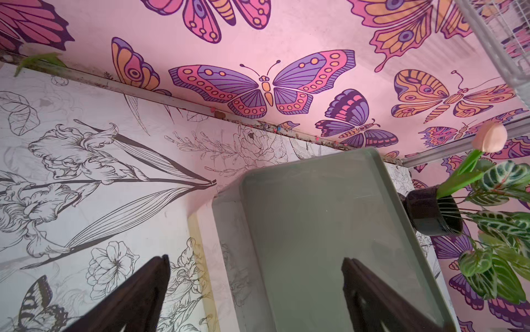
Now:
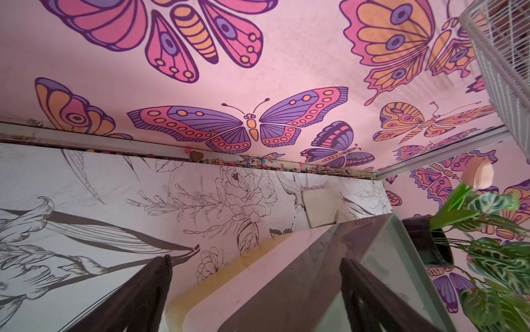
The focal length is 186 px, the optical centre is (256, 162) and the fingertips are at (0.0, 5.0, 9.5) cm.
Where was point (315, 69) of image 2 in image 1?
[319, 30]
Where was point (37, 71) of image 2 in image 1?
[114, 31]
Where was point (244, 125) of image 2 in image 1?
[259, 87]
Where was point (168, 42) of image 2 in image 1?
[199, 7]
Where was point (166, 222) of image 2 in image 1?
[192, 158]
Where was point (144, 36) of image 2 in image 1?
[182, 1]
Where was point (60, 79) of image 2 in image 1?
[127, 39]
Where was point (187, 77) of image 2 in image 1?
[212, 38]
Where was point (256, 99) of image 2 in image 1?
[269, 60]
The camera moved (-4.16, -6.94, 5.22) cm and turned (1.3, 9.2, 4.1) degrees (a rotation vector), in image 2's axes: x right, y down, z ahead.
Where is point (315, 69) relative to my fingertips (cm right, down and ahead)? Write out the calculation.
Same point in image 1: (319, 30)
Lens distortion: small
With the camera's turn undone = (319, 30) rotated by (-1.3, -9.2, -4.1) degrees = (278, 38)
Disparity in x = 278 − 315 = -37 px
Pixels from centre = 278 − 256 = 22 px
Depth = (focal length × move right − pixels from centre × move ahead) / disparity = (186 × (-4.16) − 22 × 5.22) / (-37) = (-773.76 − 114.84) / (-37) = -888.6 / (-37) = 24.0 cm
Right of the camera ≈ 7.6 cm
Down from the camera ≈ -11.3 cm
From the fingertips = (right, down, depth) − fingertips = (7.6, -11.3, 24.0) − (0.0, 5.0, 9.5) = (7.6, -16.3, 14.5) cm
Between the fingers? no
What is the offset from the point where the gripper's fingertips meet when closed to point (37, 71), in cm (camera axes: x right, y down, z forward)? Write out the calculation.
Same point in image 1: (114, 31)
Lens distortion: small, but non-square pixels can throw off triangulation
Depth ≈ 17.1 cm
Right of the camera ≈ -20.3 cm
Down from the camera ≈ -7.9 cm
From the fingertips = (right, down, depth) − fingertips = (-20.3, -7.9, 17.1) − (0.0, 5.0, 9.5) = (-20.3, -12.9, 7.6) cm
Between the fingers? no
